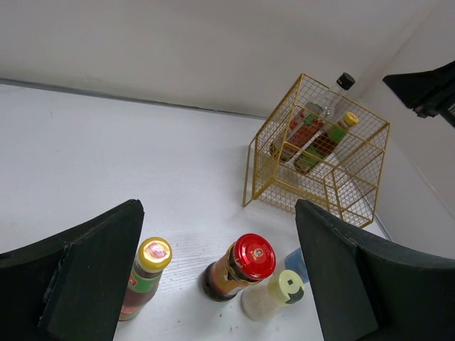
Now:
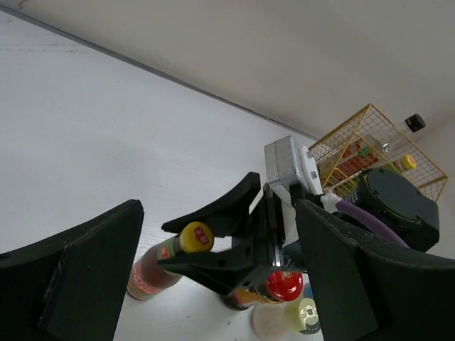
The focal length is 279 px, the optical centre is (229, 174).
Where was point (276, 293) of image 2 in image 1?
[251, 274]
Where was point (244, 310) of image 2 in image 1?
[232, 298]
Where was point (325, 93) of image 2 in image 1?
[262, 73]
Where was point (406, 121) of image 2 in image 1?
[337, 81]
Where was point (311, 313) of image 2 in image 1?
[291, 283]
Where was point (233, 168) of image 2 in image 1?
[191, 168]
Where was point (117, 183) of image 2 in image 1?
[75, 213]
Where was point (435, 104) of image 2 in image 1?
[365, 59]
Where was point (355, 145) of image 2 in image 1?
[299, 116]
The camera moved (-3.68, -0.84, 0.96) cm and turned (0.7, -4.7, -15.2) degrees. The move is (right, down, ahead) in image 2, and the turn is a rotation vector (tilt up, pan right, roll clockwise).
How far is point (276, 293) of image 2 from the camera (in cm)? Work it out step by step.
Same point in image 1: (251, 274)
Lens distortion: small
With the camera's turn undone = (251, 274) rotated by (-0.7, 4.7, 15.2) degrees = (246, 284)
Disparity in x = 246 − 276 = -30 px
Pixels from centre = 246 − 229 = 17 px
Depth = (focal length × move right − pixels from centre × move ahead) / disparity = (279 × (-3.68) − 17 × 0.96) / (-30) = (-1026.72 − 16.32) / (-30) = -1043.04 / (-30) = 34.8 cm
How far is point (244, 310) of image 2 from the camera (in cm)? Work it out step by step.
Same point in image 1: (232, 298)
Lens distortion: small
With the camera's turn undone = (232, 298) rotated by (-0.7, 4.7, 15.2) degrees = (221, 301)
Disparity in x = 221 − 244 = -23 px
Pixels from centre = 221 − 229 = -8 px
Depth = (focal length × move right − pixels from centre × move ahead) / disparity = (279 × (-3.68) − (-8) × 0.96) / (-23) = (-1026.72 − (-7.68)) / (-23) = -1019.04 / (-23) = 44.3 cm
